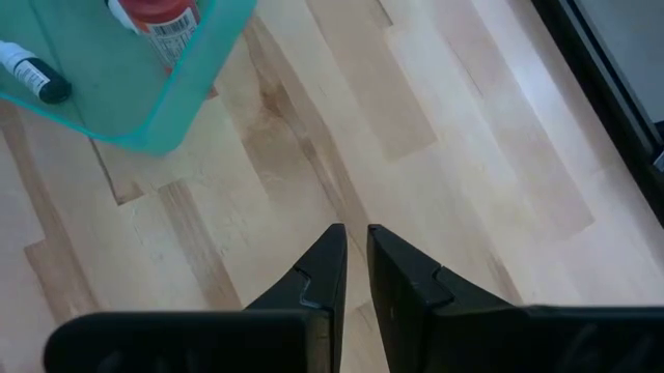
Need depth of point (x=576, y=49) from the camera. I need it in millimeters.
That's 277 millimeters.
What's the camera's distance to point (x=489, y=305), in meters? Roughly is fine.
0.06 meters or so.
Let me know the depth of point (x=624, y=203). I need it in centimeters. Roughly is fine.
I'd say 27 centimeters.
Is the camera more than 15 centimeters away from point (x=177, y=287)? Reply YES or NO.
YES
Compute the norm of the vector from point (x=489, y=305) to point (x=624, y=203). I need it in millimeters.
I get 294 millimeters.
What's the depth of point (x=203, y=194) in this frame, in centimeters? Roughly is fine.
Depth: 22 centimeters.
